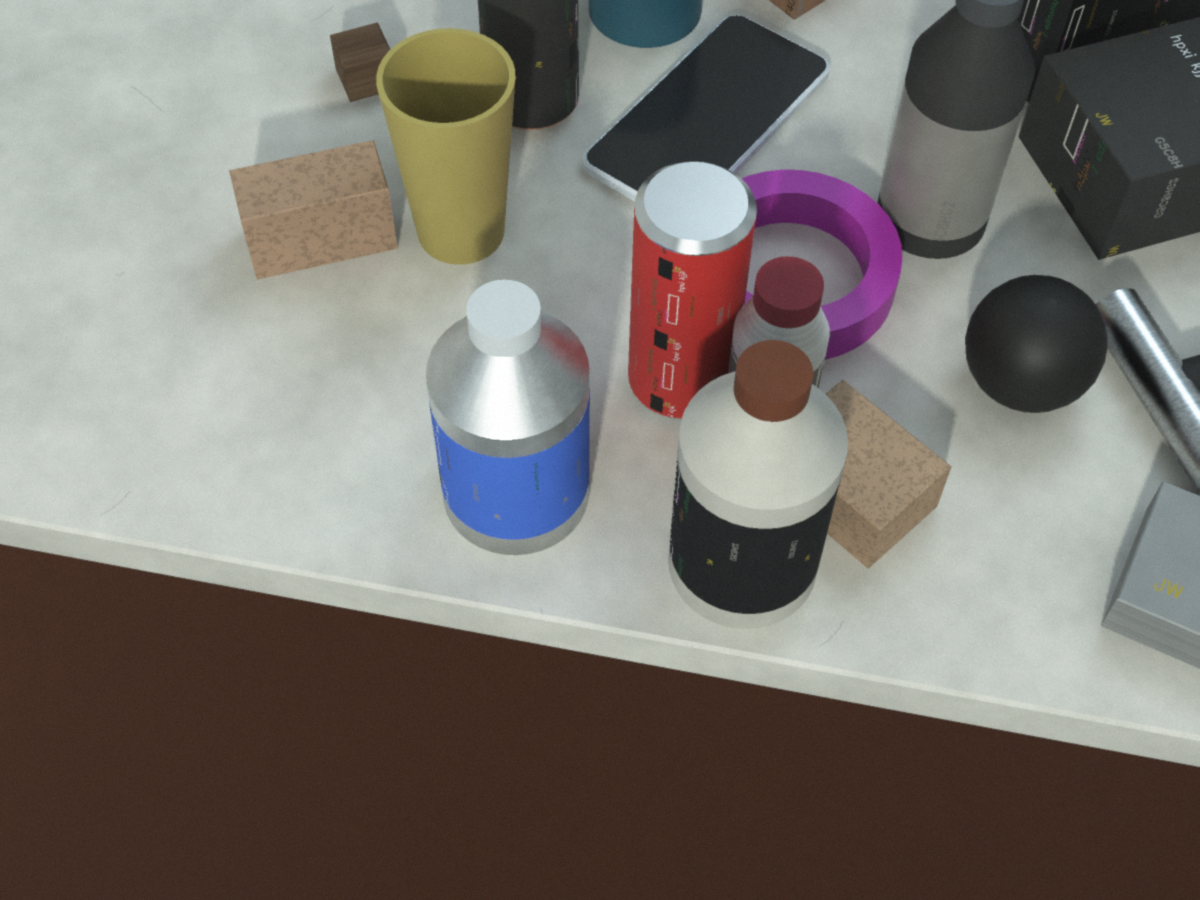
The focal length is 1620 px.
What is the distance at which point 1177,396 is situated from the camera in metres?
0.777

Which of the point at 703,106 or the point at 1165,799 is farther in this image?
the point at 1165,799

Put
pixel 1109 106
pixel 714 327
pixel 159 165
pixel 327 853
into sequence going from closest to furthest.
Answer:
pixel 714 327 < pixel 1109 106 < pixel 159 165 < pixel 327 853

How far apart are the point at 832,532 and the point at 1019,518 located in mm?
91

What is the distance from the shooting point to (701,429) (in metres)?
0.654

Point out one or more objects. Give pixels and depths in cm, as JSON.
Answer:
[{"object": "phone", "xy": [710, 106], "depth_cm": 90.2}]

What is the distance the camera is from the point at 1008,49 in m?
0.751

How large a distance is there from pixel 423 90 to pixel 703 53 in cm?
19.4

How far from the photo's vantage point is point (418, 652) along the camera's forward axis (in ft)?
5.709

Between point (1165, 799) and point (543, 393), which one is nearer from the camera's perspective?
point (543, 393)

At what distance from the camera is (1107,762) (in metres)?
1.678

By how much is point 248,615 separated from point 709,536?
3.850 ft

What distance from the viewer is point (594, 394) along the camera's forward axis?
80.6 cm

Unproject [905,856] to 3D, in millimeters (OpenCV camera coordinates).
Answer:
(306, 407, 1623)

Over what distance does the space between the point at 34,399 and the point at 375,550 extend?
0.638 feet

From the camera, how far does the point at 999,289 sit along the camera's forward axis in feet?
2.543

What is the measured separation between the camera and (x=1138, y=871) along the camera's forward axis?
161.6 centimetres

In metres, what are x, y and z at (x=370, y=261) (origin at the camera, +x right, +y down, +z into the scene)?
(-0.121, -0.099, 0.851)
